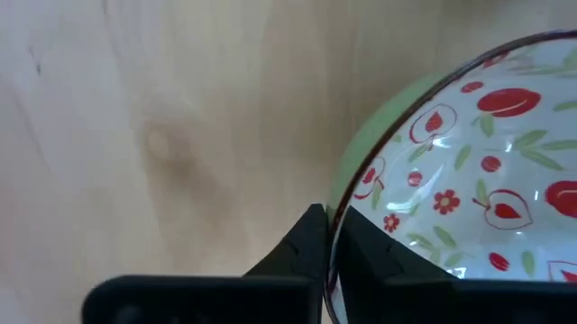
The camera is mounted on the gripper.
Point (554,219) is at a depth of 0.125 meters.
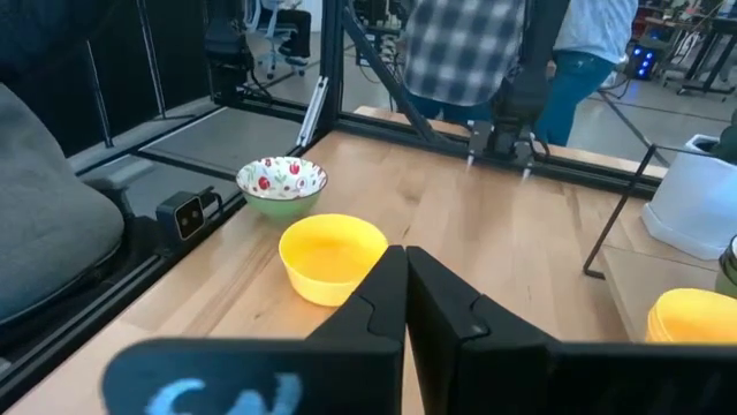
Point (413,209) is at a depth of 0.477 meters.
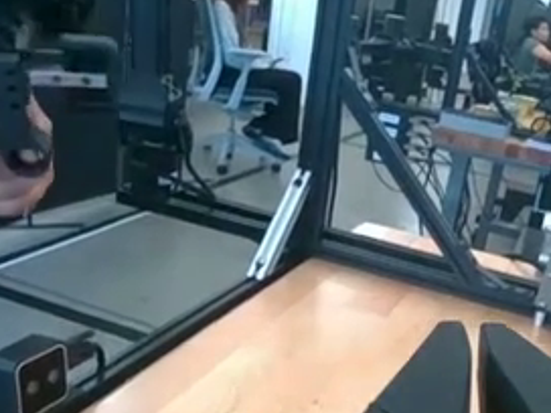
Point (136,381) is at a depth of 0.470 meters.
